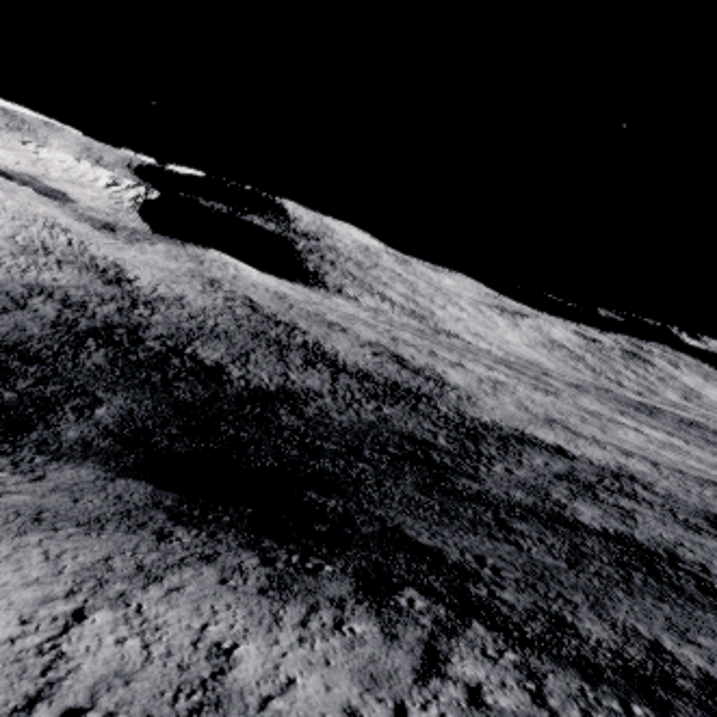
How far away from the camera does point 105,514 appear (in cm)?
3147

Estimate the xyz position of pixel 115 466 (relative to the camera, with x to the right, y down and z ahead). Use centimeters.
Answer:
(-1348, 660, 4205)

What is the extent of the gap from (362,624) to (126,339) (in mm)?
60333

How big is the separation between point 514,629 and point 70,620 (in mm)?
13575

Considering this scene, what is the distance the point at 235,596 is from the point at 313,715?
7.95 m

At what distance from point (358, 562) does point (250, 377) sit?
150ft

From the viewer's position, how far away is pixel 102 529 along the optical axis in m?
28.8

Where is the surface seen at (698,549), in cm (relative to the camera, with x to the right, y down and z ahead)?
(2095, 1177, 3876)

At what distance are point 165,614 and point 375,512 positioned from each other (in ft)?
57.7

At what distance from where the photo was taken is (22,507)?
30665 millimetres

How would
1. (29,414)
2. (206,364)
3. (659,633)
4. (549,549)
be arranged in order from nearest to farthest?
(659,633) < (549,549) < (29,414) < (206,364)

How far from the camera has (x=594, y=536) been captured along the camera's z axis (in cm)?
3770

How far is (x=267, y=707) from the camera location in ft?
50.1

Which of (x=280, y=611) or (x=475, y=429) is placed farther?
(x=475, y=429)

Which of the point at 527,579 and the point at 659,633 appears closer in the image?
the point at 659,633

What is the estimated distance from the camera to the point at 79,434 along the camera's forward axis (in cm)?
4765

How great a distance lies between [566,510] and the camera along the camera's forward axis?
4294 cm

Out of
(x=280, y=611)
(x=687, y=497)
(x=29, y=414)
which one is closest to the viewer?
(x=280, y=611)

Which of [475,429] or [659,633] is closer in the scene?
[659,633]

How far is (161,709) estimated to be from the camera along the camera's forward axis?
14.6 metres

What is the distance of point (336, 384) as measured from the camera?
253 ft

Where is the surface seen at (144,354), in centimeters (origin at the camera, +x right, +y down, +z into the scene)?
(-2009, 34, 7262)

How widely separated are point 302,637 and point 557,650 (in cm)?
845
